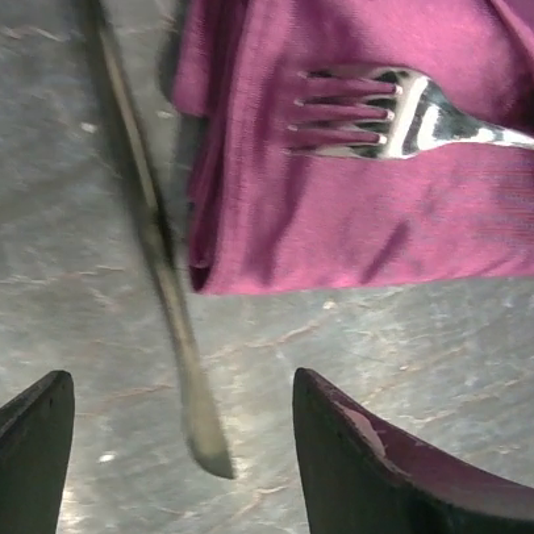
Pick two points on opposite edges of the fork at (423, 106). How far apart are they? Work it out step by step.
Physical size: about 2.3 cm
Endpoints: (423, 74), (423, 150)
Size in the image = 150 - 74 = 76 px
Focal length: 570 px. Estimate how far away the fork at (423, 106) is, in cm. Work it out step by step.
Depth = focal length * physical size / size in the image = 570 * 2.3 / 76 = 17.2 cm
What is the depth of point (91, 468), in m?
0.23
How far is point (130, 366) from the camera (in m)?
0.20
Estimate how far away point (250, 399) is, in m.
0.23
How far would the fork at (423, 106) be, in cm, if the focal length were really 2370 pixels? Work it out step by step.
Depth = focal length * physical size / size in the image = 2370 * 2.3 / 76 = 71.7 cm
